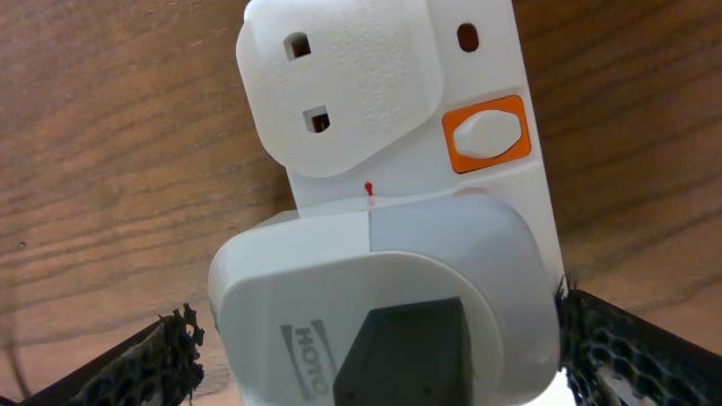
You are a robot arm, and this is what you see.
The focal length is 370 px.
range to the spot at pixel (587, 265): 4.5in
the spot at pixel (234, 152) depth (from camera): 5.0in
deeper object, the spot at pixel (716, 227) vs the spot at pixel (366, 203): the spot at pixel (716, 227)
